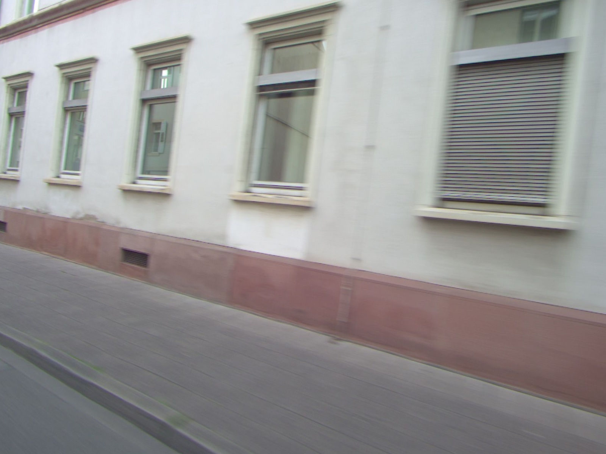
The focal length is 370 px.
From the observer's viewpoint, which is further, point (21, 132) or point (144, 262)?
point (21, 132)

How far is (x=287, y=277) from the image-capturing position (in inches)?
207

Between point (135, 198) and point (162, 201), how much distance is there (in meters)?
0.80

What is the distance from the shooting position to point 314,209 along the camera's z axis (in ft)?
17.1

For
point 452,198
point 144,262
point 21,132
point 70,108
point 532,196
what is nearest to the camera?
point 532,196

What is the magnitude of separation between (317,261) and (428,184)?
1.76m

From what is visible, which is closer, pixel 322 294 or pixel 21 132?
pixel 322 294

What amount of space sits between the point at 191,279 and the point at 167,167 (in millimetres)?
2852

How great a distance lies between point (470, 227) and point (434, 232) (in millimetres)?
387

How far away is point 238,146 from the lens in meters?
6.00

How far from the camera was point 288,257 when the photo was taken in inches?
212

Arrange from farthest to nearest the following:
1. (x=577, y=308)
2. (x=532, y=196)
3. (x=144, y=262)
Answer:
(x=144, y=262)
(x=532, y=196)
(x=577, y=308)

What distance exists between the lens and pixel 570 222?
359cm

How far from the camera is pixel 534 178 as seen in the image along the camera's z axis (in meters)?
3.89

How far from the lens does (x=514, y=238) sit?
3.88 metres

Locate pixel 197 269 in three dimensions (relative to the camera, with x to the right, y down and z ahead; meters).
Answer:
(-1.75, 0.67, 6.21)

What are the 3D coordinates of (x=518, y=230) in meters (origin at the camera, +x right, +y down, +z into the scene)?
(2.27, 0.04, 3.87)

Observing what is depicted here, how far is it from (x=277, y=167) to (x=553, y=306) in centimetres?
644

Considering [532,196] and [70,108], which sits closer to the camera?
[532,196]

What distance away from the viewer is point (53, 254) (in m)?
8.71

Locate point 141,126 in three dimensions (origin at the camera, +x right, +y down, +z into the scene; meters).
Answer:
(-3.23, -1.94, 7.63)

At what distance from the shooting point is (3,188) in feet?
34.3

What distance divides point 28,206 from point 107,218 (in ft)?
11.4
